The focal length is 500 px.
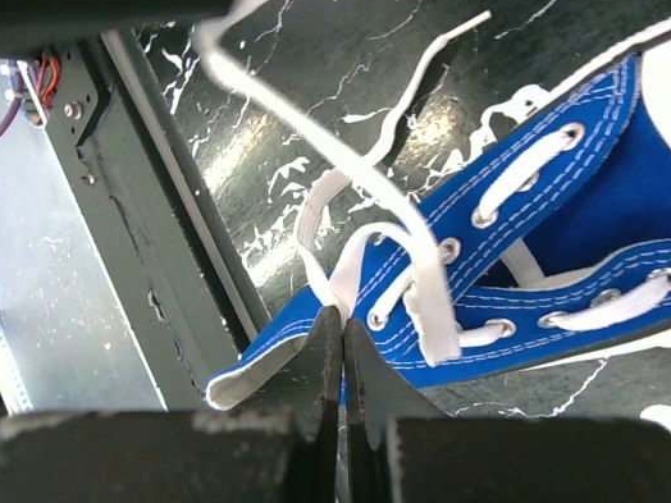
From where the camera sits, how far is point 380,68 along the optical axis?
0.231m

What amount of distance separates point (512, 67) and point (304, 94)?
111 mm

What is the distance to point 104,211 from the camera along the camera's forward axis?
0.417 metres

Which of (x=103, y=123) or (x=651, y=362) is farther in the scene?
(x=103, y=123)

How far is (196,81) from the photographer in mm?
317

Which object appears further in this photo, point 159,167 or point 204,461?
point 159,167

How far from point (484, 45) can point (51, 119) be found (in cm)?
39.2

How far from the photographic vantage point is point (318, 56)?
253 millimetres

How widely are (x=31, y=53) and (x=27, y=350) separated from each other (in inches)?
14.39

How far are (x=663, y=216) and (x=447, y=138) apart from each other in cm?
10.0

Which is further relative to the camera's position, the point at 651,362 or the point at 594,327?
the point at 651,362

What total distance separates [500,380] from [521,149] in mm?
112

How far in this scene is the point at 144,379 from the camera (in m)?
0.431

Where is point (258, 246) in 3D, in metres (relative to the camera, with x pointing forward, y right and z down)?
(0.309, -0.047, -0.003)

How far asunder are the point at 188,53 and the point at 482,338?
0.856 ft

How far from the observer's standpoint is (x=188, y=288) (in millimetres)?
362

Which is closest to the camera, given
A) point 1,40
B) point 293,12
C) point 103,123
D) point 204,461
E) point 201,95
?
point 204,461

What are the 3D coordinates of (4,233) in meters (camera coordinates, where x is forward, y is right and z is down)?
(0.586, -0.383, -0.021)

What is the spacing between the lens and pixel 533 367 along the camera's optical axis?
190mm

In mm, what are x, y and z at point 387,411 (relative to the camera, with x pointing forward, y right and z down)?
(79, 8, 25)

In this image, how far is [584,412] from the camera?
19.9cm

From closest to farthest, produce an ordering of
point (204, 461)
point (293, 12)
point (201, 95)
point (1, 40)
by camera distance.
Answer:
point (204, 461) → point (1, 40) → point (293, 12) → point (201, 95)

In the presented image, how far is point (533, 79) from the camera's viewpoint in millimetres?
189
